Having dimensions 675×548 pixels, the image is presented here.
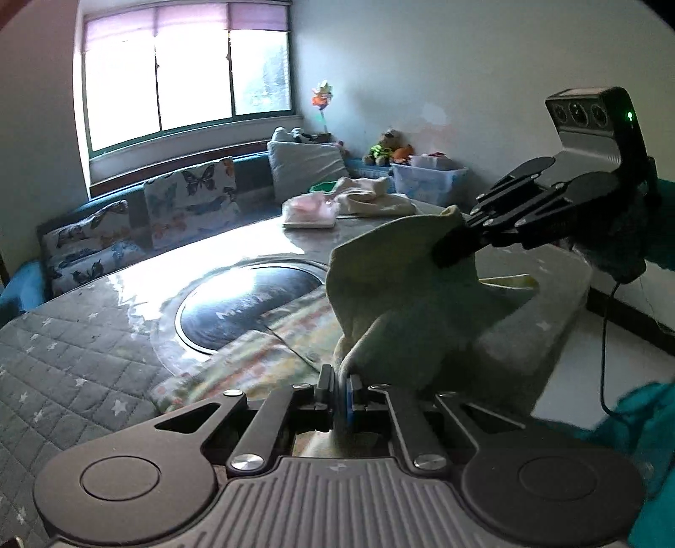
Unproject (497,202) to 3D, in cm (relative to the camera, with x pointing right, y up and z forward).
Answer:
(12.7, 7.6, 22.2)

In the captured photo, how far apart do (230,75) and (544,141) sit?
269.7cm

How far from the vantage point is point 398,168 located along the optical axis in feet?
6.146

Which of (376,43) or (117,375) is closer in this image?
(117,375)

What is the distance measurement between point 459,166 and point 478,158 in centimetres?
15.5

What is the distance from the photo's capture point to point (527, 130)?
136.9cm

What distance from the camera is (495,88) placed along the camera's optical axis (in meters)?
1.387

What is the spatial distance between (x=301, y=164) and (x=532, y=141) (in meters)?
1.560

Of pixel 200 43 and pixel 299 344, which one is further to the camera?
pixel 200 43

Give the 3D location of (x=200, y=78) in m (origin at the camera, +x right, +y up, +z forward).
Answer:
(-1.277, 2.008, 2.156)

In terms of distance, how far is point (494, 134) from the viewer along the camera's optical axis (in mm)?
1546

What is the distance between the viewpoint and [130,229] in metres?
1.592

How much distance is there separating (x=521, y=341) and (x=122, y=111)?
10.061 feet

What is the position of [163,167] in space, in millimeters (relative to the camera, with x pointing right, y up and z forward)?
(-1311, 955, 1923)

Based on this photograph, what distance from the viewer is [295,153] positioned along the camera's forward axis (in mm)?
2101

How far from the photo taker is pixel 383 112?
6.906ft

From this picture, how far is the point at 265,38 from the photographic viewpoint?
7.549 ft

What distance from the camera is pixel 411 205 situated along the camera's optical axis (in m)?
0.767

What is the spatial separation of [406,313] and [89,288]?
690 millimetres

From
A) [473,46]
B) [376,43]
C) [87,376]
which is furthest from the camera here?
[376,43]

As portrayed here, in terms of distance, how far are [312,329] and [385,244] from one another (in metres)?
0.211

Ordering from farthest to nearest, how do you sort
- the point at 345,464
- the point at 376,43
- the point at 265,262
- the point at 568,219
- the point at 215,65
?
1. the point at 215,65
2. the point at 376,43
3. the point at 265,262
4. the point at 568,219
5. the point at 345,464

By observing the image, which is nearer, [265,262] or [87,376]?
[87,376]
